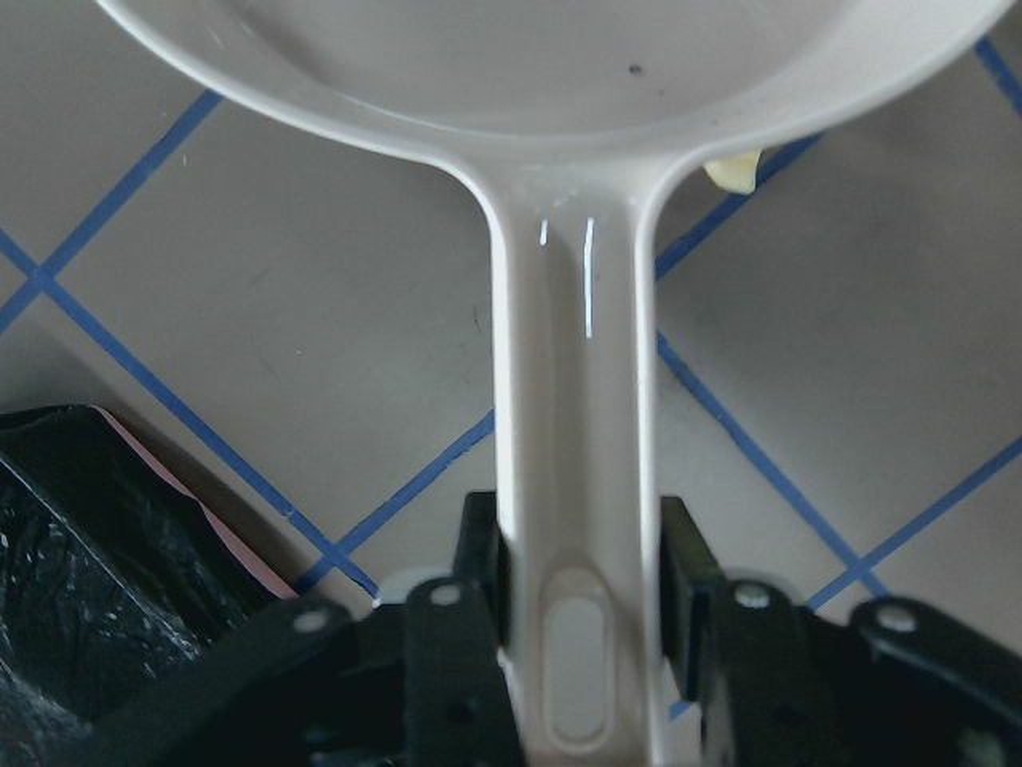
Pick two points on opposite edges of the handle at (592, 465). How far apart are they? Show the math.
Real size ≈ 2.9 cm
Opposite edges: (499, 471), (653, 462)
Size in the image = √((653 − 499)² + (471 − 462)²) = 154 px
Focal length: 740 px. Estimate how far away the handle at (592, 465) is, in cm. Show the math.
Distance = focal length × real size / size in the image = 740 × 2.9 / 154 = 13.9 cm
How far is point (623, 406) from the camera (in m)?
0.141
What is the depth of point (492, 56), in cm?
17.1
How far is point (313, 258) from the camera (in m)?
0.425
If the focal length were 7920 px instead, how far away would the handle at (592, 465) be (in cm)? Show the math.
Distance = focal length × real size / size in the image = 7920 × 2.9 / 154 = 149.1 cm
